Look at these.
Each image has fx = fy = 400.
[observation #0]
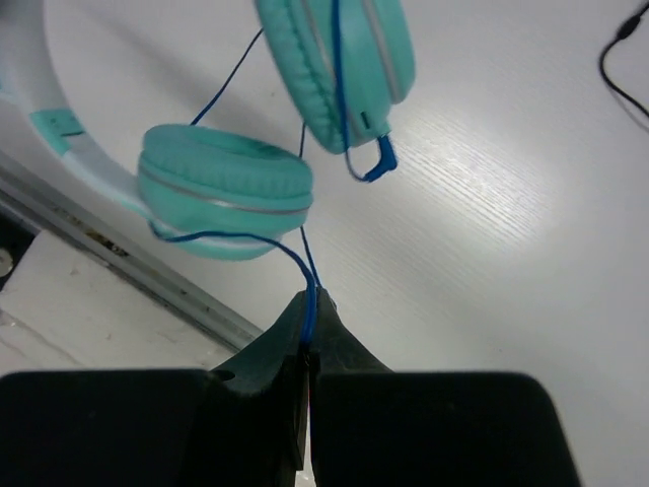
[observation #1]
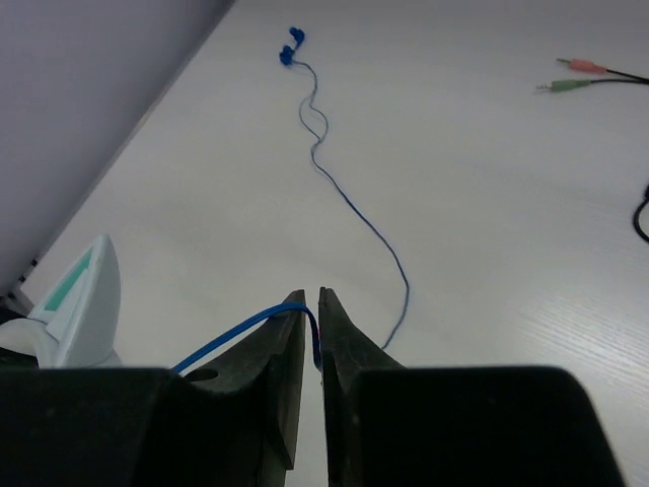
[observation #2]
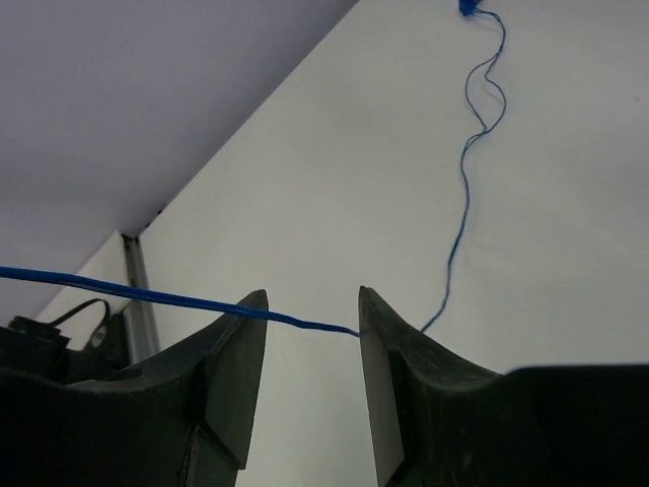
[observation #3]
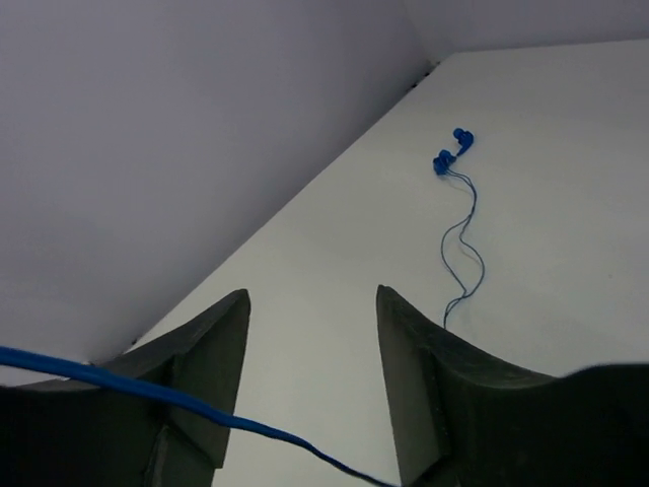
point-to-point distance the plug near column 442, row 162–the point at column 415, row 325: 0.351 metres
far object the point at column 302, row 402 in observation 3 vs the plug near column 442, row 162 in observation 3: the plug near column 442, row 162 in observation 3
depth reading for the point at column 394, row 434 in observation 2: 0.067 metres
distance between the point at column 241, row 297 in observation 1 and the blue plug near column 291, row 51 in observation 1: 0.365 metres
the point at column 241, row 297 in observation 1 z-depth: 0.439 metres
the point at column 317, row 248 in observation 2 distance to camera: 0.367 metres
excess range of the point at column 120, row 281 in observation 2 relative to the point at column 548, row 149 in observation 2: 0.289 metres
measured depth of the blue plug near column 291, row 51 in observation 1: 0.575 metres
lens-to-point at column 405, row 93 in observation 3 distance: 0.684 metres
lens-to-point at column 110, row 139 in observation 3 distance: 0.532 metres
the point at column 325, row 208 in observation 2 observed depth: 0.388 metres
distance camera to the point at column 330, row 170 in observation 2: 0.409 metres
